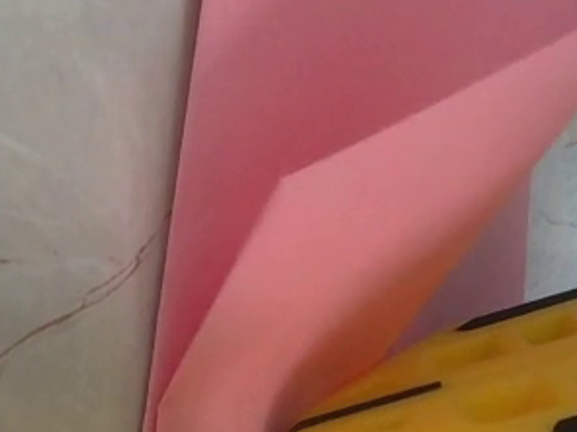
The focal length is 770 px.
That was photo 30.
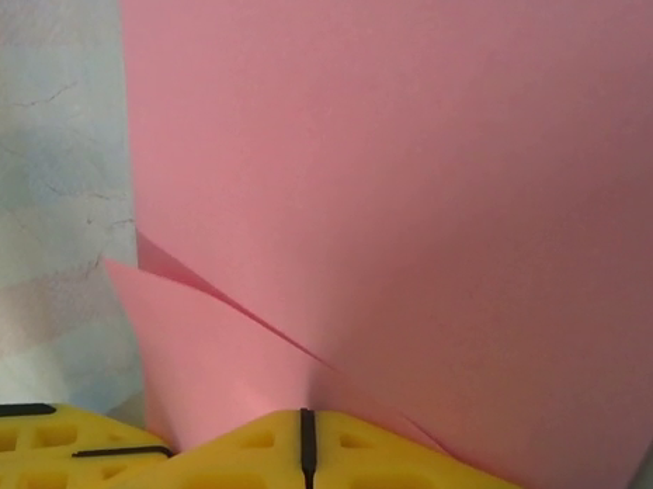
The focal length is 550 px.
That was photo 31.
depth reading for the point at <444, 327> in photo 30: 0.139 metres
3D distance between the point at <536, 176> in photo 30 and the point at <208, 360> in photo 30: 0.101 metres
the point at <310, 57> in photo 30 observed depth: 0.095 metres
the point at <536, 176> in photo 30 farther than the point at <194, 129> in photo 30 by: 0.082 metres
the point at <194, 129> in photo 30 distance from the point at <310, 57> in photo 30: 0.020 metres
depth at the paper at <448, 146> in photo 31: 0.064 metres
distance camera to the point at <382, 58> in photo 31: 0.066 metres
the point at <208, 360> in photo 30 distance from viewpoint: 0.088 metres
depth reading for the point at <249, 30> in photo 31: 0.080 metres
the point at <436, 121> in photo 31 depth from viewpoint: 0.064 metres
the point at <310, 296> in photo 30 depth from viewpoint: 0.099 metres
